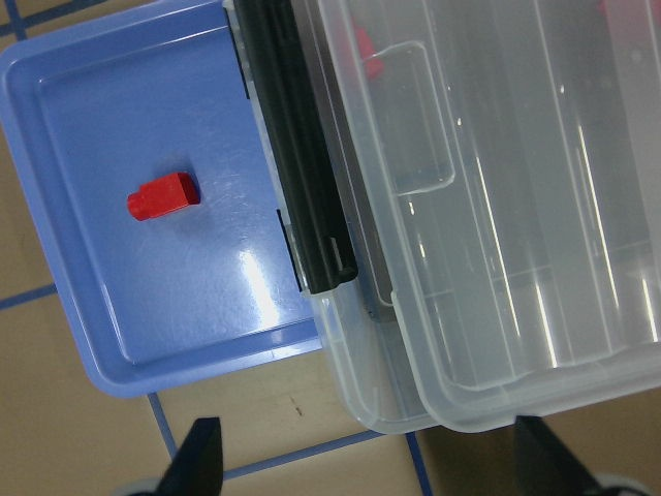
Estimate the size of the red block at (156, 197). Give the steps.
Actual size ≈ 6.2 cm
Endpoints: (128, 207), (194, 185)
Size in pixels = √((194 − 128)² + (207 − 185)²) = 70 px
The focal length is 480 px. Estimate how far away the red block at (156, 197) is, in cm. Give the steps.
Distance from the camera = focal length × actual size ÷ size in pixels = 480 × 6.2 ÷ 70 = 42.5 cm
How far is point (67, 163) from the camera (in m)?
0.455
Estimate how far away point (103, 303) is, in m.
0.469
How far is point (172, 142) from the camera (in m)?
0.451
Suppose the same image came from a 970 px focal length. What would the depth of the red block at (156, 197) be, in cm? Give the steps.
Distance from the camera = focal length × actual size ÷ size in pixels = 970 × 6.2 ÷ 70 = 85.9 cm
